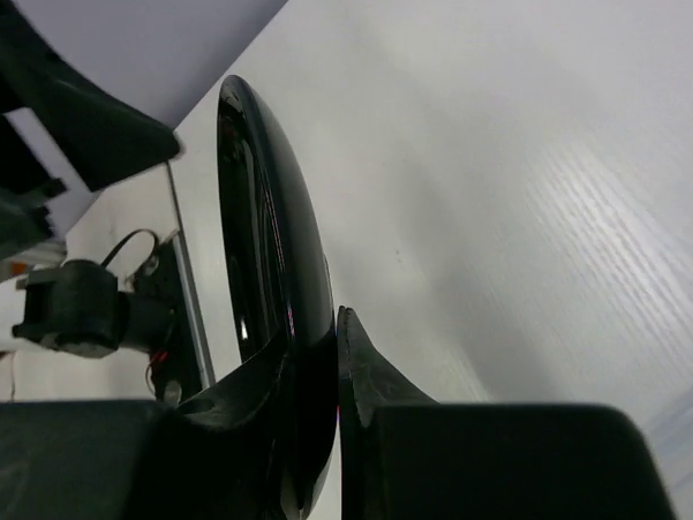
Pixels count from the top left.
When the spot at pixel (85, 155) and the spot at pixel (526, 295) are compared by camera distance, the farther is the spot at pixel (526, 295).
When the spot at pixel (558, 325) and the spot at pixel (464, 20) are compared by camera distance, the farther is the spot at pixel (464, 20).
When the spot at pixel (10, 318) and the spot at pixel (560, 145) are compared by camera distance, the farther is the spot at pixel (10, 318).
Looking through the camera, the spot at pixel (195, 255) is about 0.53 meters away.
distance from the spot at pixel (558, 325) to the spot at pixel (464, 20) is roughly 0.26 meters
